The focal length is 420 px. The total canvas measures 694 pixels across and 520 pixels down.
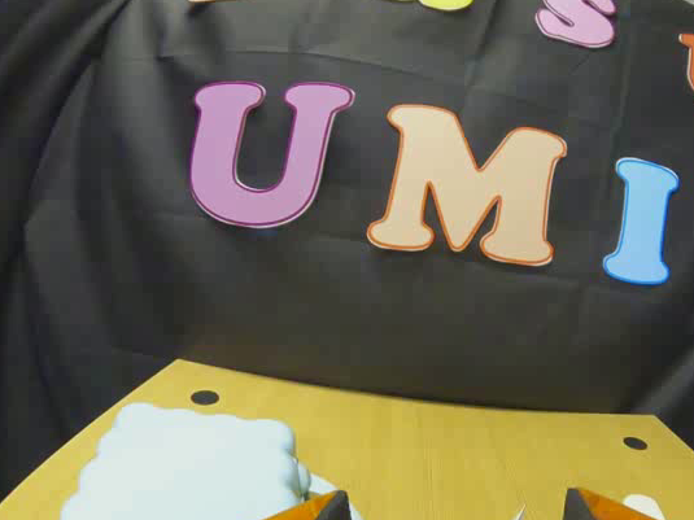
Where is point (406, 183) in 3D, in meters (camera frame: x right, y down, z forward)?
(0.098, -0.152, 0.710)

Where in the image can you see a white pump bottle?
(641, 506)

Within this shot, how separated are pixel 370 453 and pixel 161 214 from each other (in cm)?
64.1

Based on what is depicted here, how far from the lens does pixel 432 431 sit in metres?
0.68

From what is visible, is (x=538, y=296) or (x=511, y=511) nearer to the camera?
(x=511, y=511)

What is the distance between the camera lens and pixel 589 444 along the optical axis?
0.62 metres

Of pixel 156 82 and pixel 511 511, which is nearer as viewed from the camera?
pixel 511 511

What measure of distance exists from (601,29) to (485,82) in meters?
0.31

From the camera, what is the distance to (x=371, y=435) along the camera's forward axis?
65.7 centimetres

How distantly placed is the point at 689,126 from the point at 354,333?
86.1 centimetres

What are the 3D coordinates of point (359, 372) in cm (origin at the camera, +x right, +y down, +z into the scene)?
(2.0, 25.0, 79.0)

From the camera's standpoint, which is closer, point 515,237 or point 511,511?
point 511,511

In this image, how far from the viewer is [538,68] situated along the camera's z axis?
65.8 centimetres

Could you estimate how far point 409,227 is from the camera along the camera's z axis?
0.72m

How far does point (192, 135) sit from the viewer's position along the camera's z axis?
751 millimetres

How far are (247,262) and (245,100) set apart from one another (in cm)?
34.6

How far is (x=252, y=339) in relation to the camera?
2.664ft

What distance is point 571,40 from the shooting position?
63.9 centimetres
